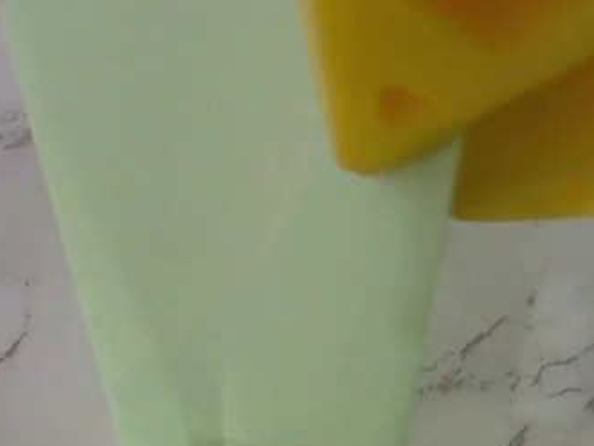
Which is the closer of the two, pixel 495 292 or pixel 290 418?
pixel 290 418

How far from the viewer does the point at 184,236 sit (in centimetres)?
11.3

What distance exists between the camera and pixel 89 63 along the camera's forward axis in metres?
0.134

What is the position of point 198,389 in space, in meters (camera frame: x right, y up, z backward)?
(-0.016, -0.026, -0.110)

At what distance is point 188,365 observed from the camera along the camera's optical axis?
0.367 feet

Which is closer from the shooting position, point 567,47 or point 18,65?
point 567,47

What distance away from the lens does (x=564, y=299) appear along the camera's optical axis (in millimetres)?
116

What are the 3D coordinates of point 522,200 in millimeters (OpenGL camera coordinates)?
(21, 2, -68)

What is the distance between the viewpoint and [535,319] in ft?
0.379

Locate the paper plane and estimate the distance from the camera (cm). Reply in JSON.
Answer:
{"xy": [225, 214], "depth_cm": 10.5}

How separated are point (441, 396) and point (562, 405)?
1.8cm

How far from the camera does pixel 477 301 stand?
11.8cm

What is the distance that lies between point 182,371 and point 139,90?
4.8 centimetres

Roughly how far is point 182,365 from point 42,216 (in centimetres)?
4.7

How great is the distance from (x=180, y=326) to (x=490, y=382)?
5.1 centimetres

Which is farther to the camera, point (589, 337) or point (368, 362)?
point (589, 337)

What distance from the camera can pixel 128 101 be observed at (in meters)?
0.124

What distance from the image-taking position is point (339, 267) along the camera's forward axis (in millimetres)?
78
